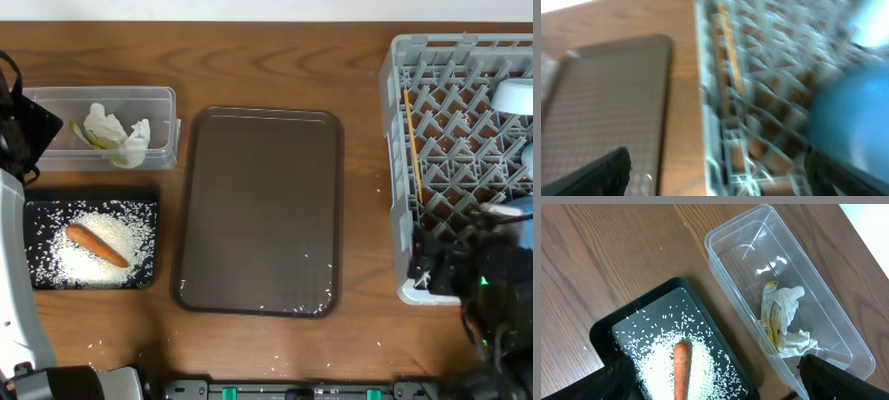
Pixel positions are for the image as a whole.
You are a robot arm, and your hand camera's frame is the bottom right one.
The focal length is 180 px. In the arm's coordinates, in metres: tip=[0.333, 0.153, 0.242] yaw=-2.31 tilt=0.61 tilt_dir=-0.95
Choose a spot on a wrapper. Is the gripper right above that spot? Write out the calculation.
Wrapper: at (774, 321)
Spot straight below the gripper: (696, 338)
Error right in the picture ≈ 0.125 m
Error up in the picture ≈ 0.031 m
Picture right, in the arm's axes = (cos(yaw), sin(yaw)) = (cos(-2.31), sin(-2.31)) = (-0.674, -0.739)
Picture up, in the arm's axes = (-sin(yaw), cos(yaw)) = (0.739, -0.674)
Move = error right × picture right + error up × picture up = 0.125 × (-0.674, -0.739) + 0.031 × (0.739, -0.674) = (-0.061, -0.113) m
New position = tip + move = (0.333, 0.153) + (-0.061, -0.113) = (0.272, 0.040) m
Length of the move = √((-0.061)² + (-0.113)²) = 0.128 m
Lined up (within 0.02 m)? 0.128 ≥ 0.02, so no
